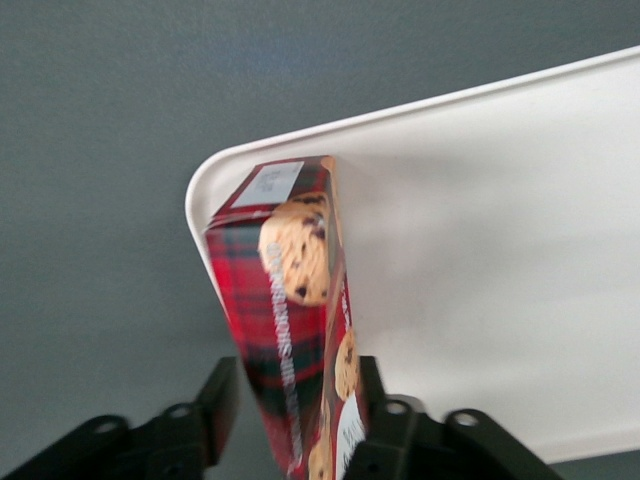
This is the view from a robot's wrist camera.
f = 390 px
(1) Any idea how far the red cookie box located at (290,300) is from the tray located at (480,250)?
Solution: 5.4 inches
(2) Any idea how far pixel (82,62) is from pixel (393,32)?
Solution: 5.5 inches
(3) Any idea how far pixel (123,446) is from pixel (49,261)?
Solution: 6.0 inches
(4) Any idea how far pixel (15,352) is from pixel (387,364)?
Solution: 9.0 inches
(5) Are the camera and pixel (49,261) separated by more than 3.4 inches? (Y/N)
Solution: Y
(6) How much further from the lens than the red cookie box located at (290,300) is the tray located at (480,250)?
Solution: 3.9 inches
(7) depth check: pixel (123,446) vs pixel (25,191), which is farther
Solution: Pixel (25,191)
(8) How far is pixel (82,62) from where the picture was taken?
Solution: 6.8 inches
